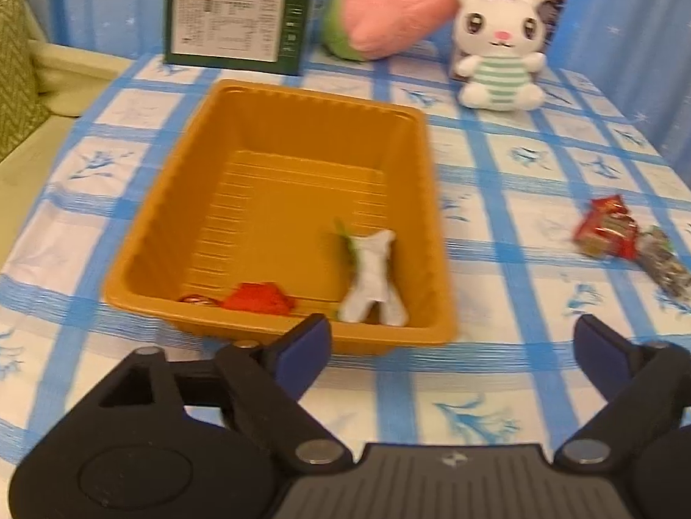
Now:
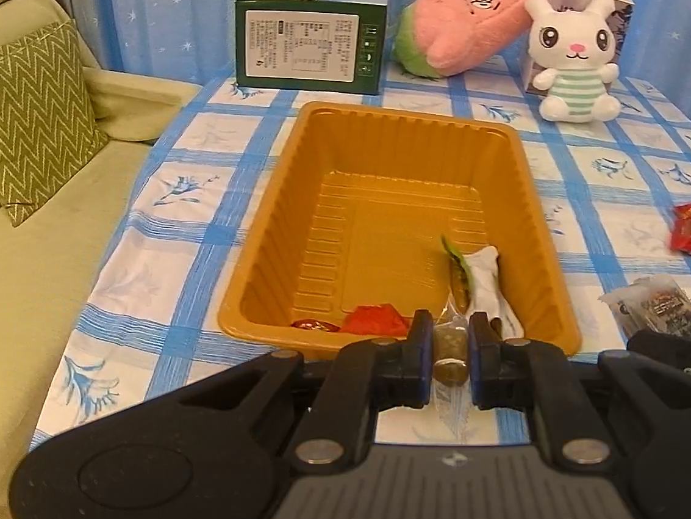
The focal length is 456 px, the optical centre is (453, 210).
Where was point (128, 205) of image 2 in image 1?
[46, 178]
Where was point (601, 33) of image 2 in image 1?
[529, 22]
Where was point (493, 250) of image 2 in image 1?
[389, 234]
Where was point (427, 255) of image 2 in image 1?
[321, 236]
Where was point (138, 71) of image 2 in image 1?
[82, 45]
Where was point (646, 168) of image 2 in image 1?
[567, 160]
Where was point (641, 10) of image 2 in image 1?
[581, 3]
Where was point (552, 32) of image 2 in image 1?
[478, 19]
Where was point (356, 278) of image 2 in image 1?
[250, 256]
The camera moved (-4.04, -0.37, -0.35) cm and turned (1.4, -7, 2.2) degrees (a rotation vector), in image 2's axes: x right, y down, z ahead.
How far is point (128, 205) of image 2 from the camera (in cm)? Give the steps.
In image 1: (46, 178)
Lens distortion: too large to triangulate
Estimated depth ≈ 35.6 cm
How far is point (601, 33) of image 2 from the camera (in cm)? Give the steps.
In image 1: (529, 22)
Lens distortion: too large to triangulate
Estimated depth ≈ 56.5 cm
